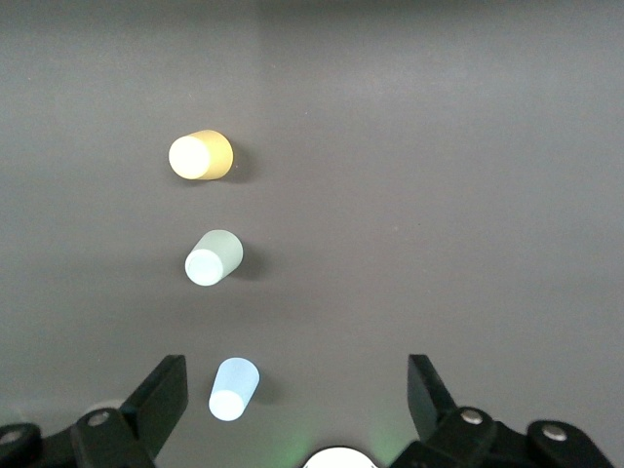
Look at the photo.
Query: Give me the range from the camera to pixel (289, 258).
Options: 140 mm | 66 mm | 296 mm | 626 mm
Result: 626 mm
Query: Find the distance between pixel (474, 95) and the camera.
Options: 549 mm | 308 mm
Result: 549 mm
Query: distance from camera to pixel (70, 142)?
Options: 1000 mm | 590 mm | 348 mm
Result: 590 mm
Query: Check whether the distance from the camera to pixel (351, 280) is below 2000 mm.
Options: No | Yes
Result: Yes
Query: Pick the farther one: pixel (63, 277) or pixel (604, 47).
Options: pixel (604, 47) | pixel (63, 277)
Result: pixel (63, 277)
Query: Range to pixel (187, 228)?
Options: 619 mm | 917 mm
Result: 619 mm
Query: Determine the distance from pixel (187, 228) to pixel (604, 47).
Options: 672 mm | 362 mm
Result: 672 mm
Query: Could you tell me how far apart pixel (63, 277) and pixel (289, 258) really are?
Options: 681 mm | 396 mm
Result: 396 mm
